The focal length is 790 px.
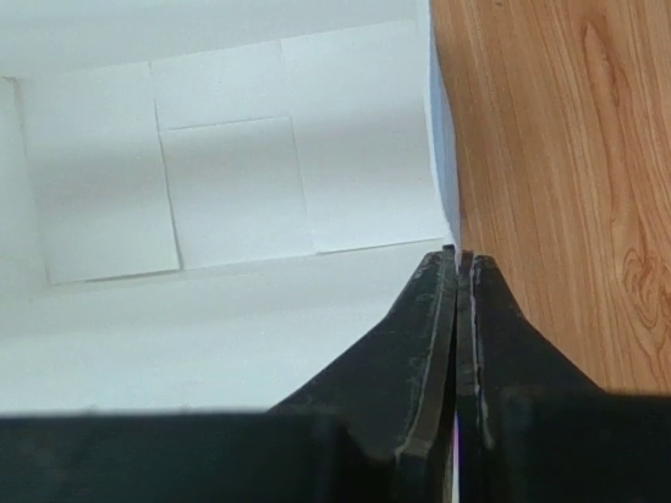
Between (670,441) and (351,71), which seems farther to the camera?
(351,71)

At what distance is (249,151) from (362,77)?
0.221 feet

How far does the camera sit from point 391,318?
0.109 metres

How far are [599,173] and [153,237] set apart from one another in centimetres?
23.5

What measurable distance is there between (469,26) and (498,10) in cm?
1.7

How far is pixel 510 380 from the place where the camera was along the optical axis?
8.5 centimetres

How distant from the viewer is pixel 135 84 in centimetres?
39.7

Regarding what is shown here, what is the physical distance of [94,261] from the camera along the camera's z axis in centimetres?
41.8

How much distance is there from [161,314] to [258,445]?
1.111 feet

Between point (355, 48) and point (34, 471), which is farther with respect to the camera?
point (355, 48)

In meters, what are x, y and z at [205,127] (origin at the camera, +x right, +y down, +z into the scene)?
(-0.062, -0.062, 0.399)

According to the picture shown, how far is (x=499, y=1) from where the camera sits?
0.397 metres

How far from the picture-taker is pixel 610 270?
0.419 metres

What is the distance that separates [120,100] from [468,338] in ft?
1.095

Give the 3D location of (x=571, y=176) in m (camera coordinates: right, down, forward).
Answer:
(0.128, -0.040, 0.411)

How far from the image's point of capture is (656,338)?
16.71 inches

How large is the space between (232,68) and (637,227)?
0.752 feet

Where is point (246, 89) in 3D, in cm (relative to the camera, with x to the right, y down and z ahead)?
(-4.2, -8.0, 39.2)

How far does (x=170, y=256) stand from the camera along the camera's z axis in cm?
41.5

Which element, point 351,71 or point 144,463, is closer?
point 144,463

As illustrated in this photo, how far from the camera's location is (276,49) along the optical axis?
1.265ft
